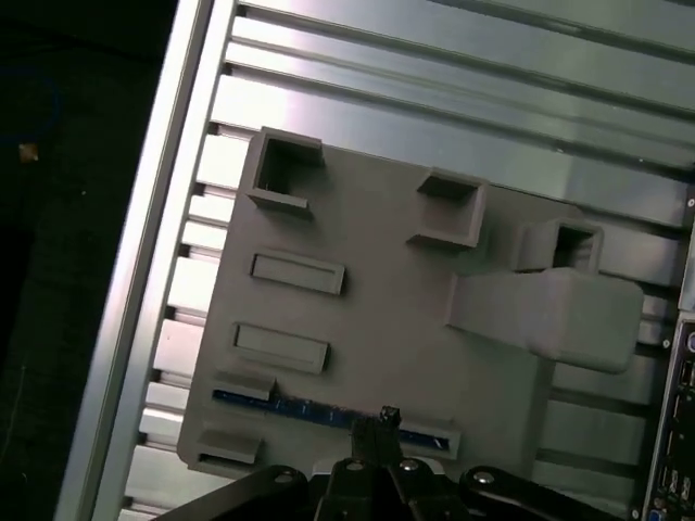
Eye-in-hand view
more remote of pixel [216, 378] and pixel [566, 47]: pixel [566, 47]
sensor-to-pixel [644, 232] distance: 28.1 centimetres
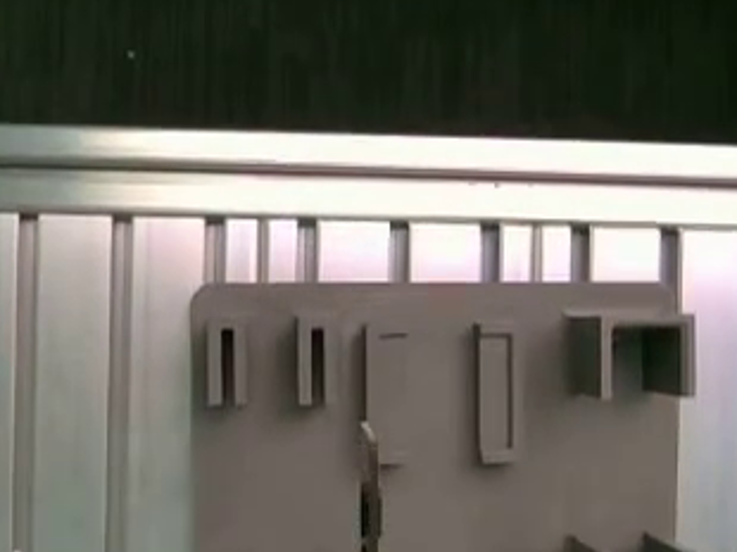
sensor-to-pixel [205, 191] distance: 40.2 centimetres
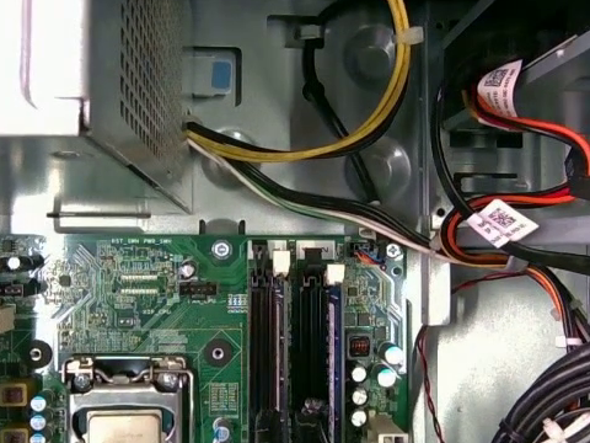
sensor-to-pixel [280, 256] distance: 19.2 centimetres
